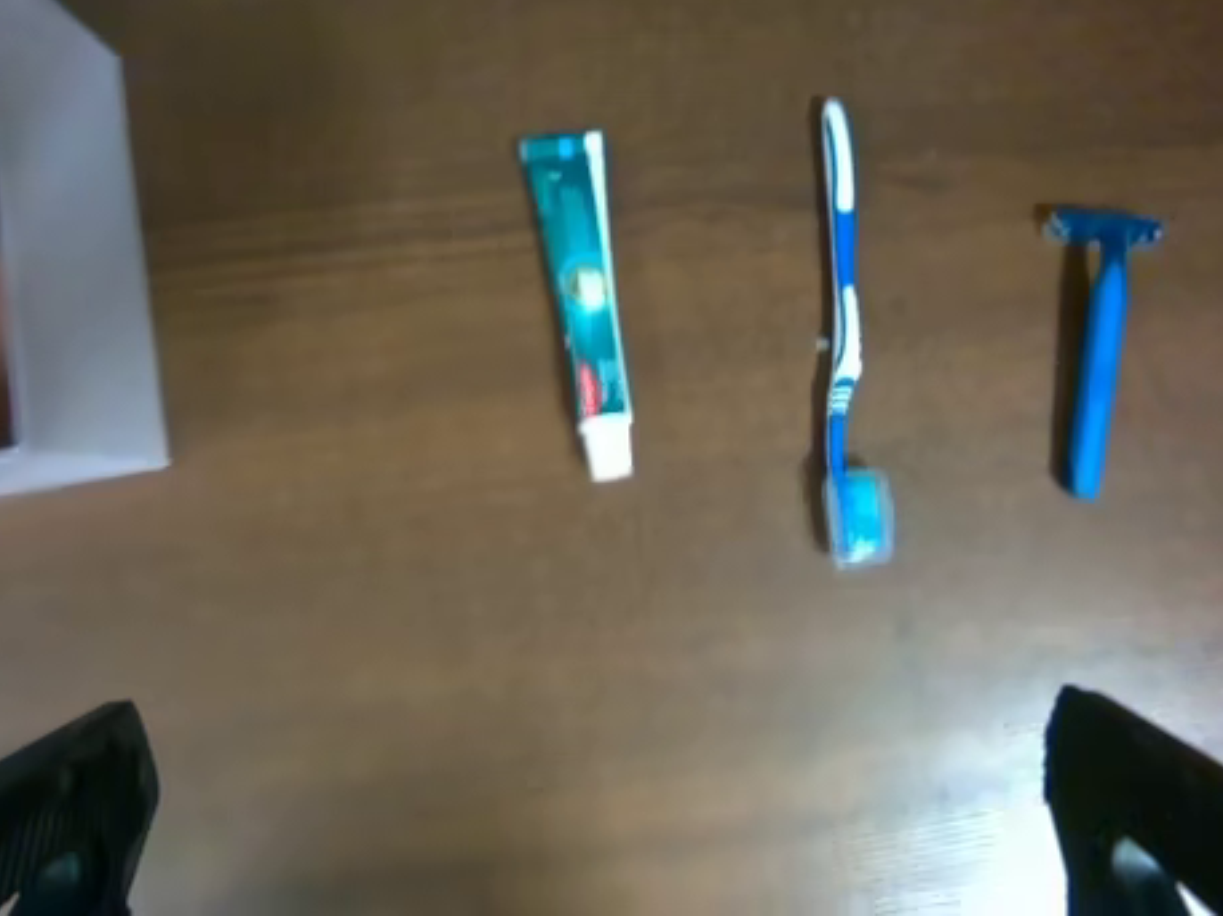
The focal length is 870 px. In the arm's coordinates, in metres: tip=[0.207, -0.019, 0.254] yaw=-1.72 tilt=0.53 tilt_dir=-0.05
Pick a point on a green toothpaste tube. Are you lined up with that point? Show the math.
Green toothpaste tube: at (560, 156)
Going straight down, the gripper lands at: (607, 580)
Gap right in the picture ≈ -0.020 m
Gap up in the picture ≈ 0.177 m
Picture right, in the arm's axes = (cos(yaw), sin(yaw)) = (cos(-1.72), sin(-1.72)) = (-0.149, -0.989)
Picture up, in the arm's axes = (-sin(yaw), cos(yaw)) = (0.989, -0.149)
Move = gap right × picture right + gap up × picture up = -0.020 × (-0.149, -0.989) + 0.177 × (0.989, -0.149) = (0.178, -0.007) m
New position = tip + move = (0.207, -0.019) + (0.178, -0.007) = (0.385, -0.026) m
Length of the move = √(0.178² + (-0.007)²) = 0.178 m
Lined up (within 0.02 m)? 0.178 ≥ 0.02, so no
